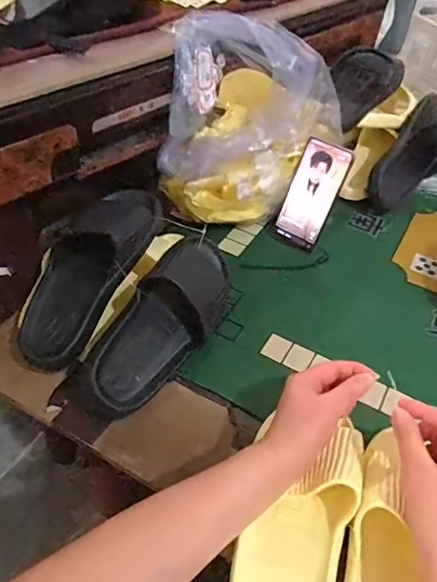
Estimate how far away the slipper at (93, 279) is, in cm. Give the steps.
Edge pixels: (142, 190), (31, 367)
Physical size across the line of sight ≈ 25.5 cm
Size in pixels = sqrt((142 - 31)^2 + (367 - 190)^2) = 209 px
Focal length ≈ 490 px
Distance = focal length * physical size / size in pixels = 490 * 25.5 / 209 = 59.8 cm
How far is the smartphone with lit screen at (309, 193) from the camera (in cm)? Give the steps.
Edge pixels: (333, 144), (293, 243)
Physical size across the line of sight ≈ 16.1 cm
Size in pixels = sqrt((333 - 293)^2 + (243 - 144)^2) = 107 px
Distance = focal length * physical size / size in pixels = 490 * 16.1 / 107 = 73.7 cm
